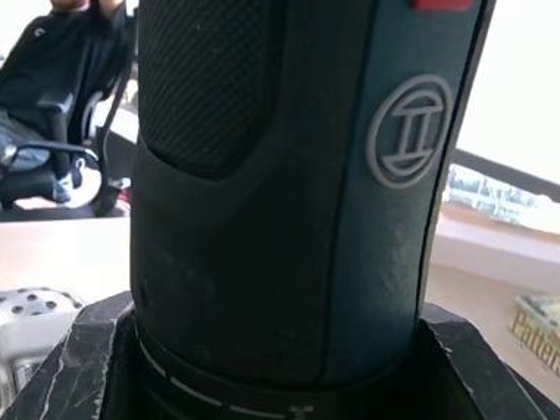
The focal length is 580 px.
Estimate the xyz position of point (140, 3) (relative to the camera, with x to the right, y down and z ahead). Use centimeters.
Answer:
(-1.6, -2.3, 6.4)

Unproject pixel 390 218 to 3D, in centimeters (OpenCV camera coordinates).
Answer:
(1.1, 0.1, 6.2)

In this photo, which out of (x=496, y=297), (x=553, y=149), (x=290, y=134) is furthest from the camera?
(x=553, y=149)

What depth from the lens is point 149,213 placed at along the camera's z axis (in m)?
0.065

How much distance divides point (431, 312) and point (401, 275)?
0.018 meters

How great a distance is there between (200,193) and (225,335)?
0.65 inches

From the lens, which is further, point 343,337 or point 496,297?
point 496,297

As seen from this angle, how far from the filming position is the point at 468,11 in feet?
0.196

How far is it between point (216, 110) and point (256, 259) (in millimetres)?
16

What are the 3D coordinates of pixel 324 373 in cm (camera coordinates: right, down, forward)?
(0.5, 1.9, 6.6)

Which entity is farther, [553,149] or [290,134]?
[553,149]

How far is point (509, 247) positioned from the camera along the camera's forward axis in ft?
2.223

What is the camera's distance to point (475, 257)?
0.687m

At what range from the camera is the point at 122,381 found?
0.069 meters

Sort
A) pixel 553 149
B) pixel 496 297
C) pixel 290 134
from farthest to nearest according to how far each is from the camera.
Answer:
pixel 553 149
pixel 496 297
pixel 290 134

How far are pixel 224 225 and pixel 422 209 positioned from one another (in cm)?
2.2

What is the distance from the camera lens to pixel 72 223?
26.37 inches

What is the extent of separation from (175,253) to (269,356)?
0.051 ft

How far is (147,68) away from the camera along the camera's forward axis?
0.063 metres

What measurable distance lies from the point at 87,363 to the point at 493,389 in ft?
0.155

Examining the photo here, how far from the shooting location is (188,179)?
0.060m

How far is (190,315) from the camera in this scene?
65 mm

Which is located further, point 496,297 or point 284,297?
point 496,297
